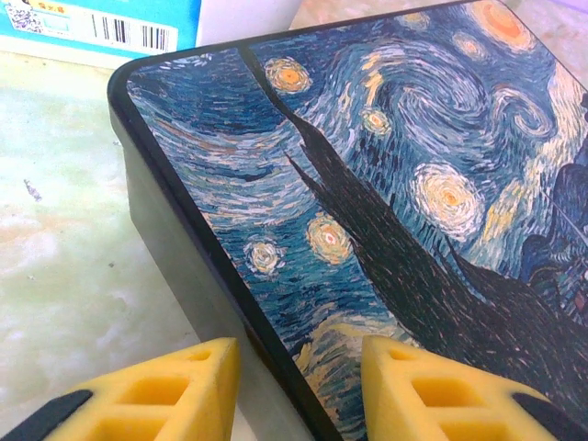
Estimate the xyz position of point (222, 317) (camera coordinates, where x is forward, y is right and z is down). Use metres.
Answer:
(0.103, -0.020, 0.028)

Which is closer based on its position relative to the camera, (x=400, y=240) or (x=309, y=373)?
(x=309, y=373)

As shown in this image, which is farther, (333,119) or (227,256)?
(333,119)

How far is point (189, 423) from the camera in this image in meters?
0.053

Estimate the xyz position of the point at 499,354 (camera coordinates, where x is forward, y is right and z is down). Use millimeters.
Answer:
(110, 63, 41)

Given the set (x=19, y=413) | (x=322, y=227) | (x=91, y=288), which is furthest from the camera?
(x=91, y=288)

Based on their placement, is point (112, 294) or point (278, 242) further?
point (112, 294)

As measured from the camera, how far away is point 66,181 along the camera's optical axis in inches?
6.74

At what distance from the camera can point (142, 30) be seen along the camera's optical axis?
0.177 m

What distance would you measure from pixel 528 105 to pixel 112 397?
0.675ft

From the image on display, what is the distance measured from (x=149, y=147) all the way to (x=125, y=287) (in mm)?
85

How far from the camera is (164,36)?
0.181 meters

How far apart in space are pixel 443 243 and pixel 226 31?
0.148m

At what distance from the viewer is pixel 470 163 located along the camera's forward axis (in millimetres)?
143

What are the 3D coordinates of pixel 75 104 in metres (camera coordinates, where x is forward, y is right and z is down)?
(0.189, -0.116, -0.061)

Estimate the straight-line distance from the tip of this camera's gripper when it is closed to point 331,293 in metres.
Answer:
0.014

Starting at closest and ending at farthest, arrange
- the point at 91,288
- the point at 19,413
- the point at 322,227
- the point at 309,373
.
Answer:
the point at 309,373, the point at 322,227, the point at 19,413, the point at 91,288

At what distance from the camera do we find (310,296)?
0.318ft

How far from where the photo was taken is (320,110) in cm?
12.8

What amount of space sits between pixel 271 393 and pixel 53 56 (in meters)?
0.201

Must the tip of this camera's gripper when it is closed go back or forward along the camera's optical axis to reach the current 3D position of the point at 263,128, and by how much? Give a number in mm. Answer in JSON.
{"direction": "forward", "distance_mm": 21}

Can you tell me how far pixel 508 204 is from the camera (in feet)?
0.461

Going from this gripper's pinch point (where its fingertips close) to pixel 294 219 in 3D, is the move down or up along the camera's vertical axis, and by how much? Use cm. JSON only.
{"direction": "up", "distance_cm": 3.0}

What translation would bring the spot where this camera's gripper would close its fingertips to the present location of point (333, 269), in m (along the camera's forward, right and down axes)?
(0.008, 0.010, -0.016)

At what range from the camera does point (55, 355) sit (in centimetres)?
14.2

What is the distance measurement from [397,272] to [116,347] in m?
0.119

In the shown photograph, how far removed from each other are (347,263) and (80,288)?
0.392 feet
